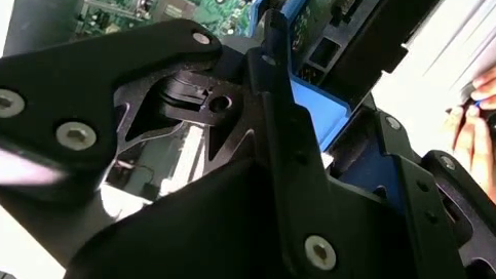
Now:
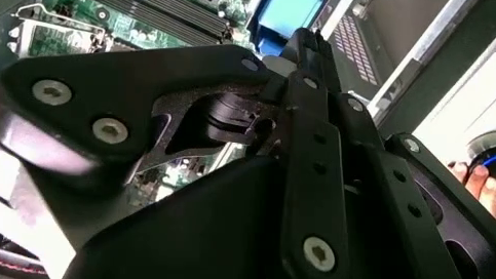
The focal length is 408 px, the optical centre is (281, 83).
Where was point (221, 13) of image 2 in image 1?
out of view
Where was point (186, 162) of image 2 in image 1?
hidden
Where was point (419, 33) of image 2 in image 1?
out of view
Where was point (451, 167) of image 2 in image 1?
[446, 114]
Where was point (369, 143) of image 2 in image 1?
on the gripper
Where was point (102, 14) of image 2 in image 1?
out of view
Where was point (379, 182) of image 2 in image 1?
on the gripper
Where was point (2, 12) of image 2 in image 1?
out of view
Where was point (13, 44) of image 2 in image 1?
out of view
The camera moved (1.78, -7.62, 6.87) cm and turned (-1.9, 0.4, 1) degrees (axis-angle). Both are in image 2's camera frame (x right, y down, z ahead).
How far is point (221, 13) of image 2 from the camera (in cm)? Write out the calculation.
Match in image 1: out of view, so can't triangulate
Depth by eye ≈ 34.0 cm
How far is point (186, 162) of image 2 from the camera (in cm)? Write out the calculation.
Match in image 1: hidden, so can't triangulate
Depth by eye ≈ 43.8 cm
